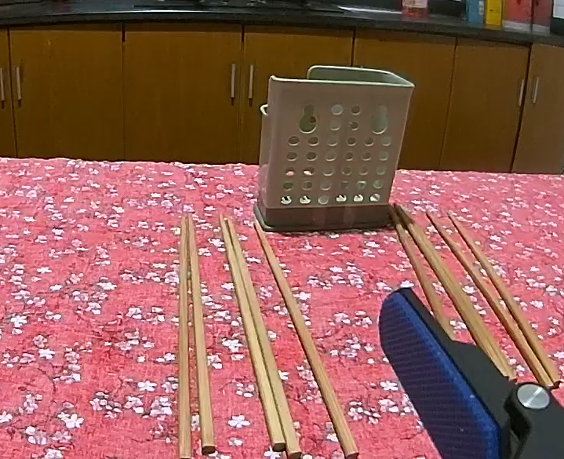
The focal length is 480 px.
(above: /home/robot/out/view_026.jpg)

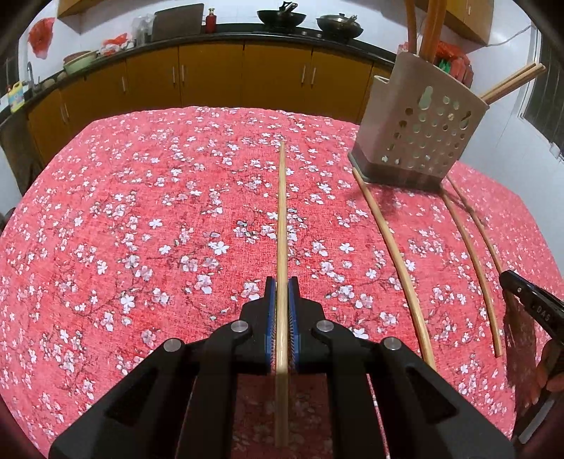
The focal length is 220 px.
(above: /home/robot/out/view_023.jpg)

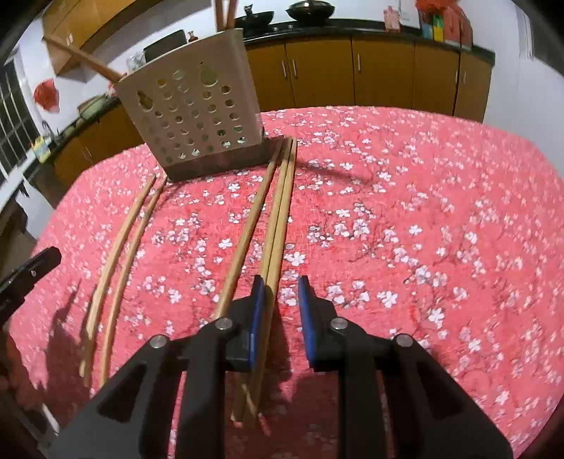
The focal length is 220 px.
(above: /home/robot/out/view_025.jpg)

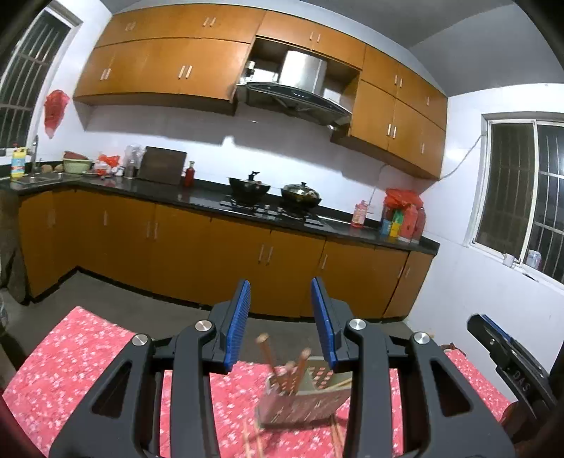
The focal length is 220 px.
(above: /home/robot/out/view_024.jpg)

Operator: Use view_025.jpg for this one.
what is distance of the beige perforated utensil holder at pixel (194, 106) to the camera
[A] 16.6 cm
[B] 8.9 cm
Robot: A
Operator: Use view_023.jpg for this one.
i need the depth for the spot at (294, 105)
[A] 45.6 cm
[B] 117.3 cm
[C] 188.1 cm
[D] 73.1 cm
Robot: B
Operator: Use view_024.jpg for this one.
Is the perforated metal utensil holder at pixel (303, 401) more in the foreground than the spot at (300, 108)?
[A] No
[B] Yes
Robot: B
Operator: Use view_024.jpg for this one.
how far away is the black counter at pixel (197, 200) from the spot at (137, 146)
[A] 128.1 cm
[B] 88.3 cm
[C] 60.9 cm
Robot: B
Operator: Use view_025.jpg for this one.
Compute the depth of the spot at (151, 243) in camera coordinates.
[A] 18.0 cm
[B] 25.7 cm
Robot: A
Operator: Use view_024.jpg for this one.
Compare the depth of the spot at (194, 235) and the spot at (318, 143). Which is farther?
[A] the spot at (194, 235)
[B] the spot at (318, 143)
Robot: B
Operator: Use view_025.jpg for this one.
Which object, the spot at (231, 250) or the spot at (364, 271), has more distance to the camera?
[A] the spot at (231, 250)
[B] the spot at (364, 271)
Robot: A
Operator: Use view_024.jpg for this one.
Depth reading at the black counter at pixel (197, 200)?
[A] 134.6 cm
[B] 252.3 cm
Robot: A
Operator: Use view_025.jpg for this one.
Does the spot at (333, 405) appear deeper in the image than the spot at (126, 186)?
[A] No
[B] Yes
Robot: A
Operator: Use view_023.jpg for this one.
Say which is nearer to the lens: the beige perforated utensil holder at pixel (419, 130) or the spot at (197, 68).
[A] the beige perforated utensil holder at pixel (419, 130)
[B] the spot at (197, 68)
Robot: A
